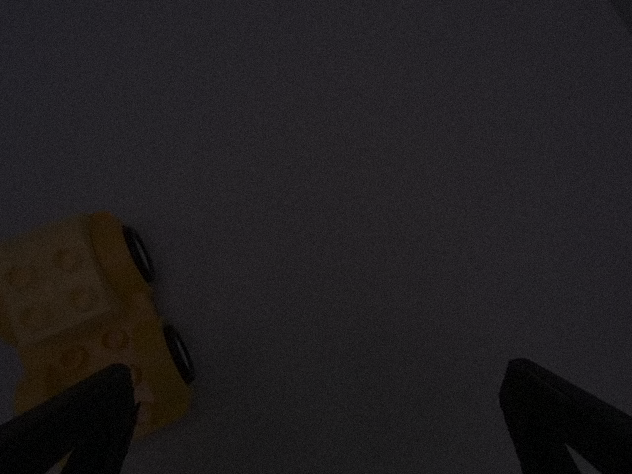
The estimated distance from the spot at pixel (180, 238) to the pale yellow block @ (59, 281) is 5.9 centimetres.
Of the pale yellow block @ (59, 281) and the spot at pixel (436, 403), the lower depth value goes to the pale yellow block @ (59, 281).
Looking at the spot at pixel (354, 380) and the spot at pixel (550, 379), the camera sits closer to the spot at pixel (550, 379).
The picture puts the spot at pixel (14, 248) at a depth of 14.6 centimetres.
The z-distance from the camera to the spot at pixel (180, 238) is 19.3 centimetres.
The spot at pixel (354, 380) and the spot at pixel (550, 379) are 12.1 centimetres apart.
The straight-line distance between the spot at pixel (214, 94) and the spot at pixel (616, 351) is 27.1 centimetres.
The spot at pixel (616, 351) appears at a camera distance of 21.8 centimetres.
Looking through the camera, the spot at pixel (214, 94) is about 21.8 centimetres away.
